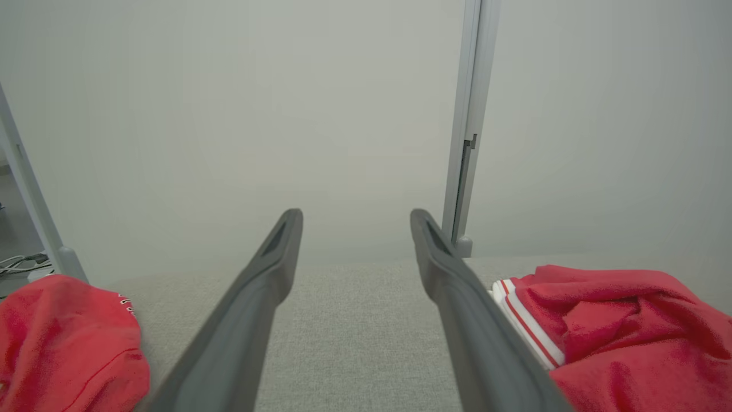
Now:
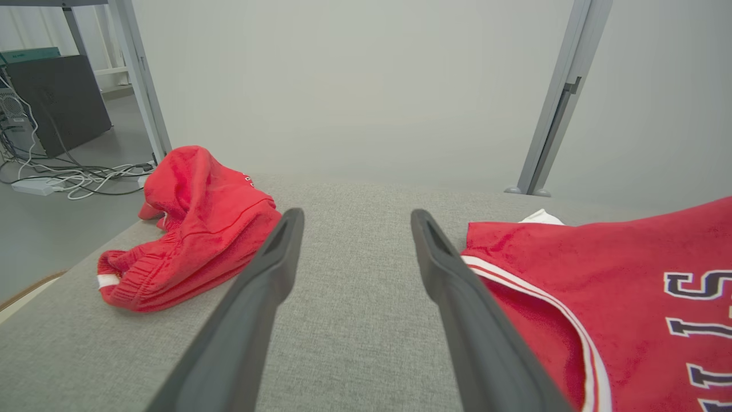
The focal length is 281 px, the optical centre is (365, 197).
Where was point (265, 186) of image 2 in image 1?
[152, 301]
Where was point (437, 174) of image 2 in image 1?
[364, 235]
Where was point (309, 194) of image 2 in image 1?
[203, 307]
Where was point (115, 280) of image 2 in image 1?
out of view
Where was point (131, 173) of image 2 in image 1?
[19, 268]
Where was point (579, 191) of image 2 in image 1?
[497, 233]
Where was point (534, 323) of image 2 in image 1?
out of view
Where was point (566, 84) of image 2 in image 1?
[465, 141]
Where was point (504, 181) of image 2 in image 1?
hidden
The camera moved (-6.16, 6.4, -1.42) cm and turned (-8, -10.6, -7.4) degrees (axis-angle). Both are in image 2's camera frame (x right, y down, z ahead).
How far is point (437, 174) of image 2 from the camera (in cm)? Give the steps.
Match in image 1: (364, 235)
Lens distortion: small
Corrected for the turn = (364, 235) rotated by (8, 10.6, 7.4) degrees = (414, 199)
Parallax in y = 199 - 174 = 25 px
Pixels from centre = 199 - 197 = 2 px
Depth = (focal length · move down - pixels from centre · move ahead) / parallax = (281 · 6.4 - 2 · (-1.42)) / 25 = (1798.4 - (-2.84)) / 25 = 1801.24 / 25 = 72.0 cm
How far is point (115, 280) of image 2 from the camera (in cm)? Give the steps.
Match in image 1: out of view, so can't triangulate
Estimated depth ≈ 23.0 cm
